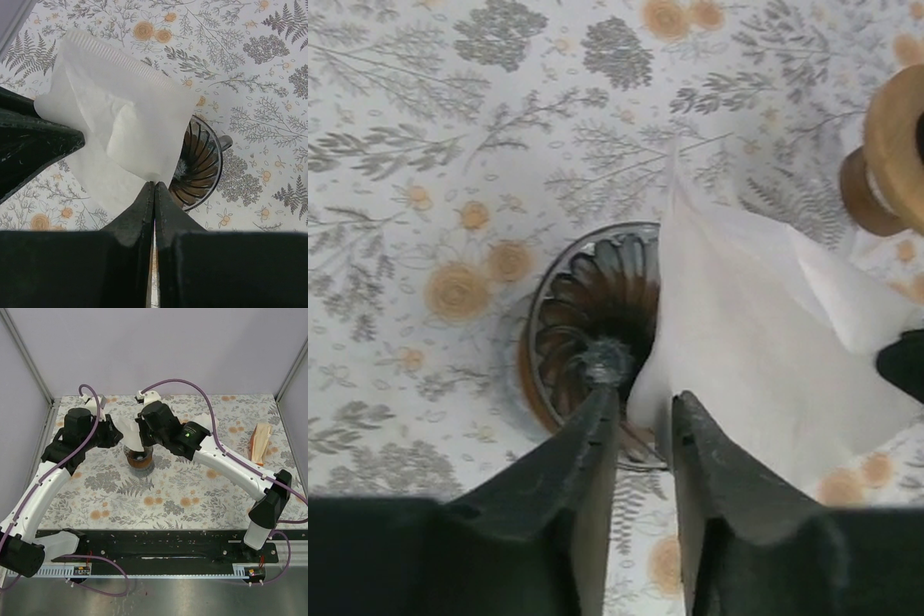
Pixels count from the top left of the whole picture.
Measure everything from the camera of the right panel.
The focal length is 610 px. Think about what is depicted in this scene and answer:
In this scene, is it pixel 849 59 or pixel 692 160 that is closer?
pixel 692 160

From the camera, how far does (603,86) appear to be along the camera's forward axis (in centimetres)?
47.0

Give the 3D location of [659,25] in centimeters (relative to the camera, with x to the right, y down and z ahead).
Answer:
(3.7, -23.2, 49.8)

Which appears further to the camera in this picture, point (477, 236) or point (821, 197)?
point (821, 197)

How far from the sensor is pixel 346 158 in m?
0.401

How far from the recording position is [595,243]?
27.0 cm

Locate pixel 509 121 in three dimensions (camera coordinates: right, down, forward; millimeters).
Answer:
(-76, -134, 441)

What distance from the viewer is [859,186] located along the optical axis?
1.327 feet

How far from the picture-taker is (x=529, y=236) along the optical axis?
1.404 ft

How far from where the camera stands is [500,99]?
442 millimetres

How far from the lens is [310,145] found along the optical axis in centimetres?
39.6

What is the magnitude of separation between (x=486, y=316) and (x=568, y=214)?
9.6 centimetres

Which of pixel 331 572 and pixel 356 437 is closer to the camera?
pixel 331 572

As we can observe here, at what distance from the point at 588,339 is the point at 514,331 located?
99 mm

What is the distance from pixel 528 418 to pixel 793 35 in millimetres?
412

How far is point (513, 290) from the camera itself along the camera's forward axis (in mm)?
416

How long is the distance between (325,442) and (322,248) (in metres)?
0.119
